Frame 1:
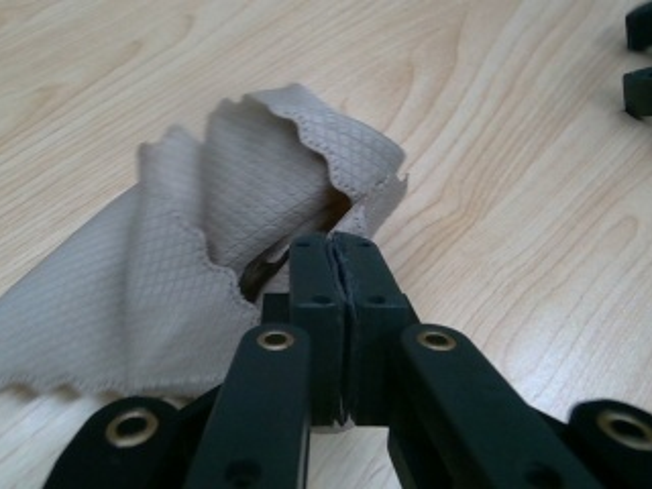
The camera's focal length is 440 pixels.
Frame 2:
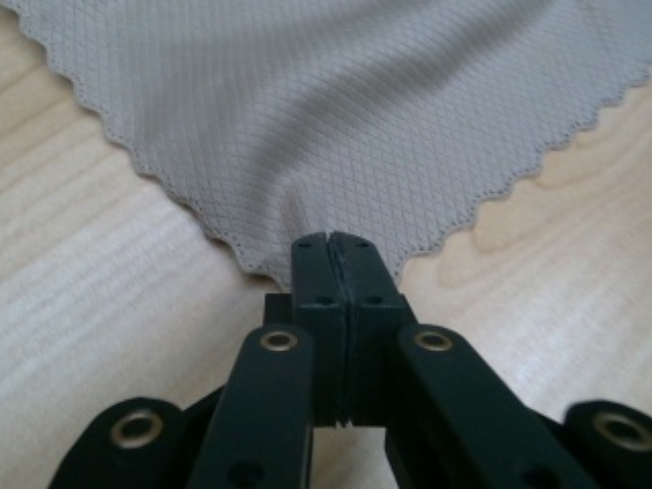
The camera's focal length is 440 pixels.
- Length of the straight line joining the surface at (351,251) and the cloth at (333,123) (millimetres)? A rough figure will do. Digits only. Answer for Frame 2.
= 53
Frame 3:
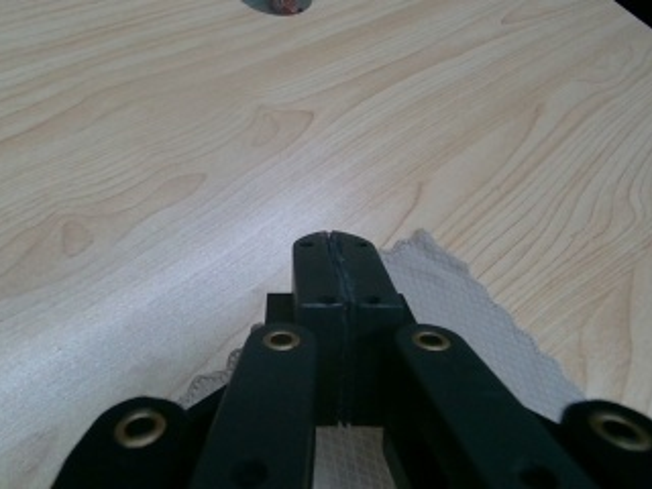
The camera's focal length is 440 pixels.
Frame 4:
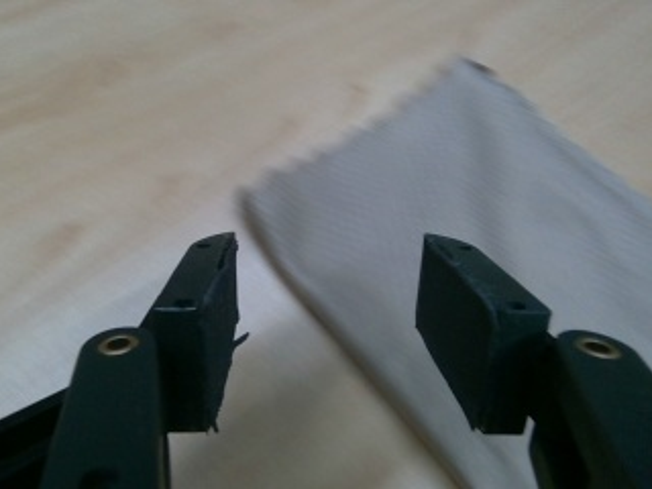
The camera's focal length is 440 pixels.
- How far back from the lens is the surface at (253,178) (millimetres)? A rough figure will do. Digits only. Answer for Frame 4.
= 152
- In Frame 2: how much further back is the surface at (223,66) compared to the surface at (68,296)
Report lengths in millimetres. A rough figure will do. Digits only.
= 29
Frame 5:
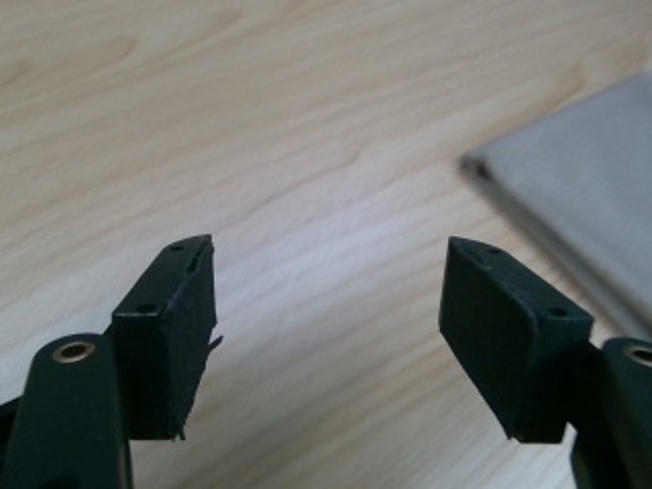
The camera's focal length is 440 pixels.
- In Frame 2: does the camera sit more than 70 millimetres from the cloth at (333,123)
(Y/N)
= Y
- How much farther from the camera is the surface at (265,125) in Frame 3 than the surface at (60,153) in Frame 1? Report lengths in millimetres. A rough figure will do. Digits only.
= 34
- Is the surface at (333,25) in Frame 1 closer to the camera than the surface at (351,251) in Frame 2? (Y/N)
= N
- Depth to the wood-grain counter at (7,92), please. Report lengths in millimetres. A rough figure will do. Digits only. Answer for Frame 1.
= 188
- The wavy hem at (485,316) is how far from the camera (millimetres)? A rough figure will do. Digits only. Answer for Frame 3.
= 195
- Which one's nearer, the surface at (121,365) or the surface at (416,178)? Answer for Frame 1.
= surface at (121,365)
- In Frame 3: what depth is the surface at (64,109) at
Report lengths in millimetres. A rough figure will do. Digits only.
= 185
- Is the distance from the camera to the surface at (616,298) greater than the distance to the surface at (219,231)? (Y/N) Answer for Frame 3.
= Y
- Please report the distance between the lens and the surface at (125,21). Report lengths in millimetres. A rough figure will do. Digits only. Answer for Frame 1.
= 221
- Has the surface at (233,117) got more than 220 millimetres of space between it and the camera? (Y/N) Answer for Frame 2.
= N
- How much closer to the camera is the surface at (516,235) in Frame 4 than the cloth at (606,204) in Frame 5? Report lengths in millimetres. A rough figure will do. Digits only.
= 24
